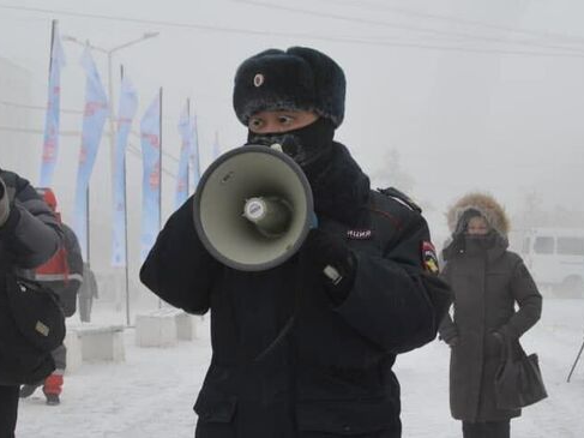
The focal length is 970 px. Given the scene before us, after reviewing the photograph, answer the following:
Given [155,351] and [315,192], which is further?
[155,351]

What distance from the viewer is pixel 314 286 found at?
228cm

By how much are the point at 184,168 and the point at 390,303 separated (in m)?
20.7

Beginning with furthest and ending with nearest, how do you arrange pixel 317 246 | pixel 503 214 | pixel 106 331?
pixel 106 331 → pixel 503 214 → pixel 317 246

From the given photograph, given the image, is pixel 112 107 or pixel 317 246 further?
pixel 112 107

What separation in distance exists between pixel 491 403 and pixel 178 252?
3.52 metres

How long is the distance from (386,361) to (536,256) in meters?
35.5

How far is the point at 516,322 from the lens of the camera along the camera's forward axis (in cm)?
558

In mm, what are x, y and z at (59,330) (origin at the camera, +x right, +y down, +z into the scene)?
(-824, 395, 3479)

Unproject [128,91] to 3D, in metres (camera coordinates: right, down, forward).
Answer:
(-3.25, -2.53, 19.52)

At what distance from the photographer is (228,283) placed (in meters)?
2.35

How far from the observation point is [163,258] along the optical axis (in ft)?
7.79

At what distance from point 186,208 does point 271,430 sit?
0.57 meters

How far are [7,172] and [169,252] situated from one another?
140 centimetres

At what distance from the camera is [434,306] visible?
237cm

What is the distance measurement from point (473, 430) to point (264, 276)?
3.61 meters

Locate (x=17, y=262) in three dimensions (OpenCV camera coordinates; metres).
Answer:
(-0.97, 0.15, 3.47)

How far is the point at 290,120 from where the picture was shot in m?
2.37

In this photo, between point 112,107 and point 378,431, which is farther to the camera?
point 112,107

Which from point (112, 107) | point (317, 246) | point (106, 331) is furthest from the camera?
point (112, 107)

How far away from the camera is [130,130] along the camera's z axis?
62.7 ft

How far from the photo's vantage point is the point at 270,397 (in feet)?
7.38

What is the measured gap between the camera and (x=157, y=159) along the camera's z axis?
62.8 feet
